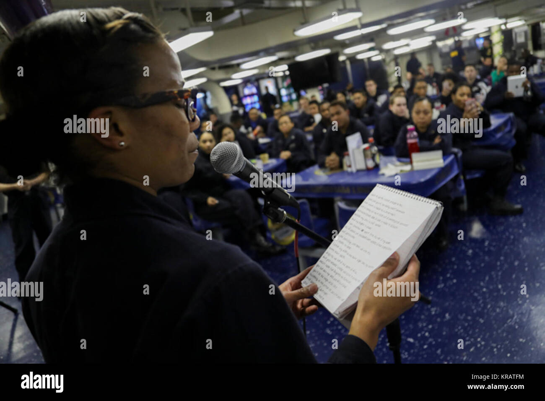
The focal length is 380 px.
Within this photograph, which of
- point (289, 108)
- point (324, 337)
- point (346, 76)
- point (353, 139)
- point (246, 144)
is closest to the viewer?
point (324, 337)

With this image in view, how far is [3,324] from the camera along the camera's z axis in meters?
3.71

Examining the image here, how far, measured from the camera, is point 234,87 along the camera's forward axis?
18.3 metres

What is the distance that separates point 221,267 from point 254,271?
0.17 feet

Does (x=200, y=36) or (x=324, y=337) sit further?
(x=200, y=36)

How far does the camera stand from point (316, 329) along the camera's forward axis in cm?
285

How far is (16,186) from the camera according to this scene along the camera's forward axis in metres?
3.49

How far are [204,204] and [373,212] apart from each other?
3.53m

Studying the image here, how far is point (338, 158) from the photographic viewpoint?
395 centimetres

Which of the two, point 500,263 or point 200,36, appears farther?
point 200,36

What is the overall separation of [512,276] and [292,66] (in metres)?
9.72

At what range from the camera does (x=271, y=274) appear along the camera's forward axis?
3787mm

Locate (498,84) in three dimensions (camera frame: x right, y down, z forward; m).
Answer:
(3.46, -1.78, 5.88)

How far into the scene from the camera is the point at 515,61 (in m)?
7.20

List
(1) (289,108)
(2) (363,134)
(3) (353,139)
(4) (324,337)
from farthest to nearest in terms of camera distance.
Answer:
(1) (289,108) → (2) (363,134) → (3) (353,139) → (4) (324,337)

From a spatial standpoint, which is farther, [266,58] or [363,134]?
[266,58]

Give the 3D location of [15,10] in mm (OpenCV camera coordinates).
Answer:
(-1347, -995, 2012)

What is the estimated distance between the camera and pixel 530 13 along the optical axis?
7965 millimetres

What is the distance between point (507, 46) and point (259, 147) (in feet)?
19.6

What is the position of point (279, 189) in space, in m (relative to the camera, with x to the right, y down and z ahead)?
(0.02, -0.03, 1.10)

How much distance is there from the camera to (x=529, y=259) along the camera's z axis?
10.0 feet

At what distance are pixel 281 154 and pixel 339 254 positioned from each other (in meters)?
4.87

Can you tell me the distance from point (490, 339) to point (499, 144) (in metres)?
2.94
